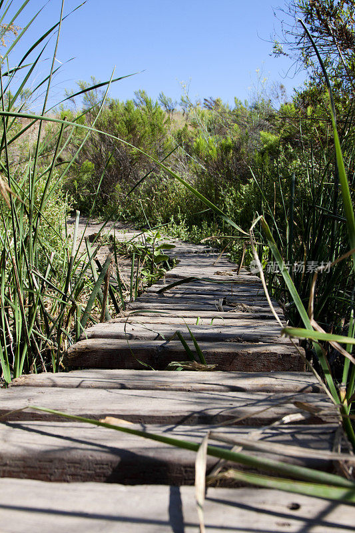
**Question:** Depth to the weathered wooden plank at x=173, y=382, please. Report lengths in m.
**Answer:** Approximately 1.887 metres

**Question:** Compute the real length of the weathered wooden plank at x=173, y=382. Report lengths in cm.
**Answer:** Approximately 93.0 centimetres

